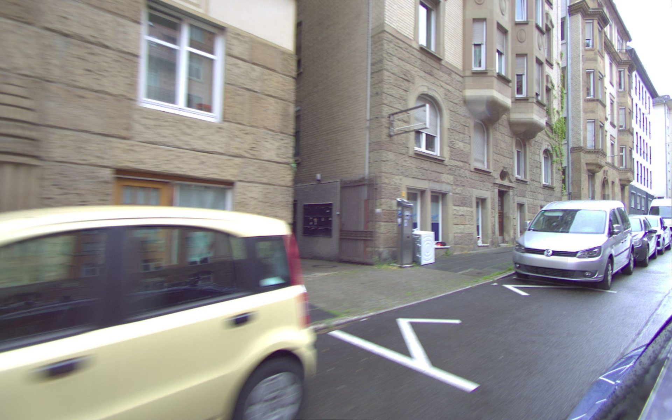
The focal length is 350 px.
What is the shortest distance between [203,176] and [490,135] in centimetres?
1197

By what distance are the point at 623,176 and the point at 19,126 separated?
127ft

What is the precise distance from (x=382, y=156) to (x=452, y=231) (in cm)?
402

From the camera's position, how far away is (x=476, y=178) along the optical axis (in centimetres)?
1290

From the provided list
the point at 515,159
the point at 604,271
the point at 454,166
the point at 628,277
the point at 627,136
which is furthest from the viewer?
the point at 627,136

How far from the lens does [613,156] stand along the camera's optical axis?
2763cm

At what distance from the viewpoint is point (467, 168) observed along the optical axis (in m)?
12.5

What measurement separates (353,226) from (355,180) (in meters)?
1.31

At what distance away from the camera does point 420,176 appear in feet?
34.7

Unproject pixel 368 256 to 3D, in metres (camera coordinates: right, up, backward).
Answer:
(1.04, -1.35, -9.72)

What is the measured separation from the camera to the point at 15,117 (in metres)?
4.54

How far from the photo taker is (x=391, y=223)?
9.58 metres

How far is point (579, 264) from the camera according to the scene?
670cm

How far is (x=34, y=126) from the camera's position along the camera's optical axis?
468cm

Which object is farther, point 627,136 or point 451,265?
point 627,136

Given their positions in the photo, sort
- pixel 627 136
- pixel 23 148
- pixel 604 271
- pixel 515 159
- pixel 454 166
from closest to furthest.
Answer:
pixel 23 148
pixel 604 271
pixel 454 166
pixel 515 159
pixel 627 136

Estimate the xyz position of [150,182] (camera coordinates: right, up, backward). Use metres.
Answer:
(-3.06, 0.38, -5.89)

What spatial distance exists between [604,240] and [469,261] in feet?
10.9

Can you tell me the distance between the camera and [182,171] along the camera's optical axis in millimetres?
6042

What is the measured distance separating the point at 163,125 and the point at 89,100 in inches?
40.9

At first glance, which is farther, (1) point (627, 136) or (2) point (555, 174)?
(1) point (627, 136)

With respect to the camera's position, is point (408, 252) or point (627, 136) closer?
point (408, 252)

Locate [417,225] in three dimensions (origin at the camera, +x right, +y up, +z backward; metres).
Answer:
(2.69, -0.59, -10.89)
